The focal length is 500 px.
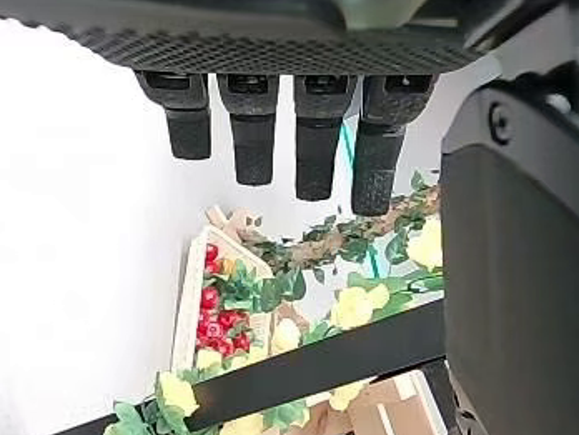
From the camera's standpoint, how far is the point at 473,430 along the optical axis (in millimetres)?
93

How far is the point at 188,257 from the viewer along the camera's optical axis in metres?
1.402

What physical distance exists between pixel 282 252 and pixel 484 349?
1.349 meters

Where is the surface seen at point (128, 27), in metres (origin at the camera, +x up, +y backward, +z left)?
(0.025, -0.067, 0.021)

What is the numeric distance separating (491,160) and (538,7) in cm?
2.0

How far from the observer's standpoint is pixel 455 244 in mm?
84

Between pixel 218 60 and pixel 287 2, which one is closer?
pixel 287 2

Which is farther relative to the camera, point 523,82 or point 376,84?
point 376,84

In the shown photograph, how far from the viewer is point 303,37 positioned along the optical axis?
0.223ft

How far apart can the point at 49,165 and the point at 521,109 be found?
1.138m

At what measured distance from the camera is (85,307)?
98.9 centimetres

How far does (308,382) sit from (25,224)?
81.9 centimetres

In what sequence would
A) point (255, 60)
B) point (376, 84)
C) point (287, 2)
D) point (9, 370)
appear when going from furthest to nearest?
point (9, 370)
point (376, 84)
point (255, 60)
point (287, 2)

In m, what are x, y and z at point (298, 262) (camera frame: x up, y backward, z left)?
(-0.126, -1.412, -0.025)

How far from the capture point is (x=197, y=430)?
33.6cm

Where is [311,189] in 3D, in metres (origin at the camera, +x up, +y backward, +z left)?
(0.010, -0.186, -0.008)

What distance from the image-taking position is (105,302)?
104.6 cm

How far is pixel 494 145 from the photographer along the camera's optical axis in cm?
6.9

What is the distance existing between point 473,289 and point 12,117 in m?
1.134

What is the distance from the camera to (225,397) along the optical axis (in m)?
0.328

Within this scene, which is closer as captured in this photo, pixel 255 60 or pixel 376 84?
pixel 255 60

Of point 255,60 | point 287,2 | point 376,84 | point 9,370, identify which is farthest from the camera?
point 9,370

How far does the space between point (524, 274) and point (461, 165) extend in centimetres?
1.9
